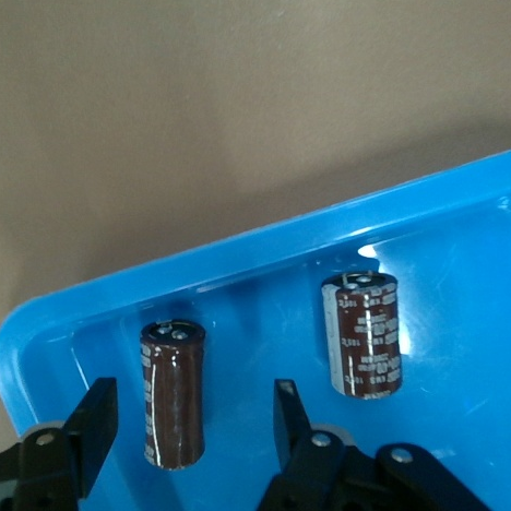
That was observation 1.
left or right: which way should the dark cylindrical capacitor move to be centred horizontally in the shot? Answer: right
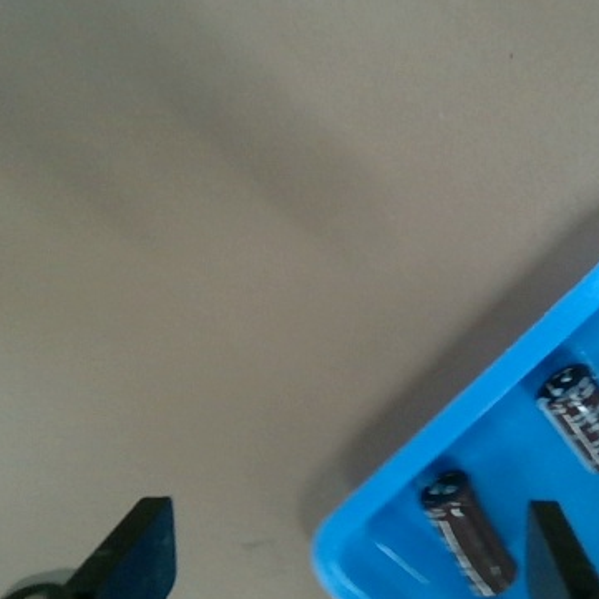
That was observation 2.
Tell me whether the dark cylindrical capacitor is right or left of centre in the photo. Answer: right
